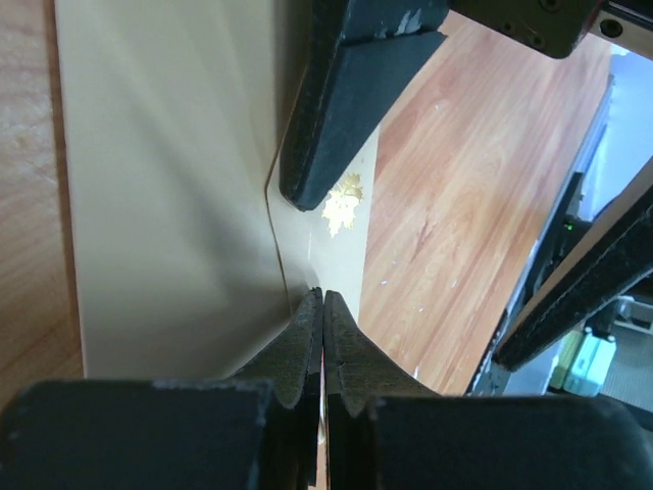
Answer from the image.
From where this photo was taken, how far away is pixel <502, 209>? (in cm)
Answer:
Pixel <502, 209> sits about 32.7 cm away.
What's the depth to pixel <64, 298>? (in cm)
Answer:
I'd estimate 8.8 cm.
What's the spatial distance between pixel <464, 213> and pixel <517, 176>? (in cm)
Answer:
10.7 cm
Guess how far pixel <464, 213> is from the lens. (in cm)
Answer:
It's roughly 26.2 cm from the lens.
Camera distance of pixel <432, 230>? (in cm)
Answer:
Looks like 22.8 cm.
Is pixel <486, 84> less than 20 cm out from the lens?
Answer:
No
